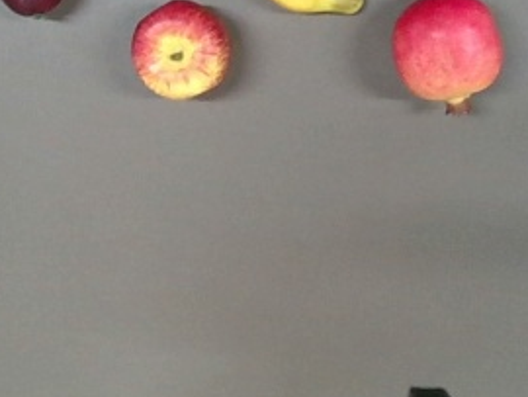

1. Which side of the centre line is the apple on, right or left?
left
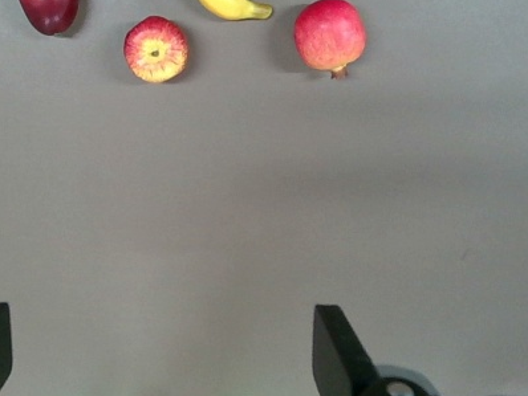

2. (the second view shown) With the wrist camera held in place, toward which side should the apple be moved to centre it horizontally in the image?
right
